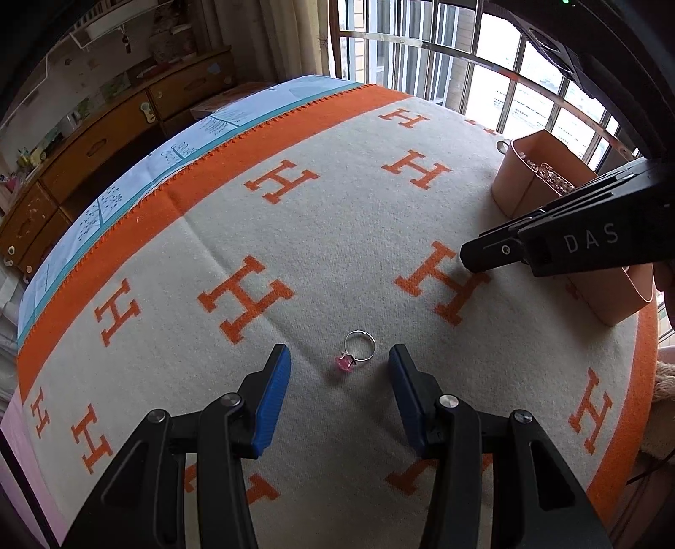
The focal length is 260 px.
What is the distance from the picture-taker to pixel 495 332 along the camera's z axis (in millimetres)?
129

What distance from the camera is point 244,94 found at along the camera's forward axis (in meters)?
0.597

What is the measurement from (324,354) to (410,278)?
2.60 inches

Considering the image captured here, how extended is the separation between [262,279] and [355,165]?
12.6cm

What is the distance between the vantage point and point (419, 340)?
0.131 meters

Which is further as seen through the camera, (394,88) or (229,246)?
(394,88)

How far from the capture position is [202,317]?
0.468 feet

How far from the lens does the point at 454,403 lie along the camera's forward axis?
0.072 metres

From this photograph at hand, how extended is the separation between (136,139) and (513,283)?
1.073 metres

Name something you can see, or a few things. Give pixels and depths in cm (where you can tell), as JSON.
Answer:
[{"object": "blanket", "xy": [338, 237], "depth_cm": 16.6}, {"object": "barred window", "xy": [506, 80]}]

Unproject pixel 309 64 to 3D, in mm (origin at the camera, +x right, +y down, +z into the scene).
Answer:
(-69, -576, 492)

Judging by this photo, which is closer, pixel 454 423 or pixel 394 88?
pixel 454 423

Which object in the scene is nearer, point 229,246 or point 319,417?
point 319,417

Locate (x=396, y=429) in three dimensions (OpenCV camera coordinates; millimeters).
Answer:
(29, 69, 109)

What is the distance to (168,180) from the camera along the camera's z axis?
0.712ft

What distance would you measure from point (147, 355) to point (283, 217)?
134 millimetres

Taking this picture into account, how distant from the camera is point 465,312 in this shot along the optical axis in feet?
0.447

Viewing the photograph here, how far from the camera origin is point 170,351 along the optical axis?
0.435ft
